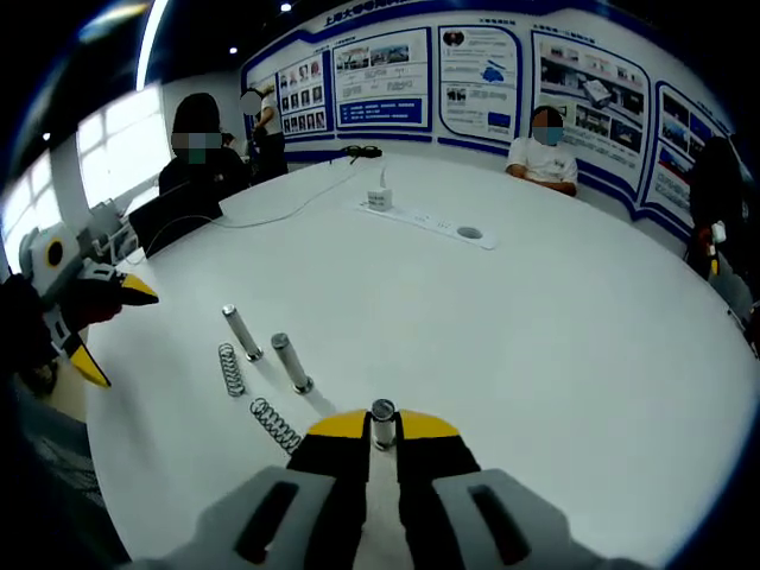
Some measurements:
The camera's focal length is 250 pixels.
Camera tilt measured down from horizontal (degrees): 38°
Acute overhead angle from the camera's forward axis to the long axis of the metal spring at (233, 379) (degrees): 33°
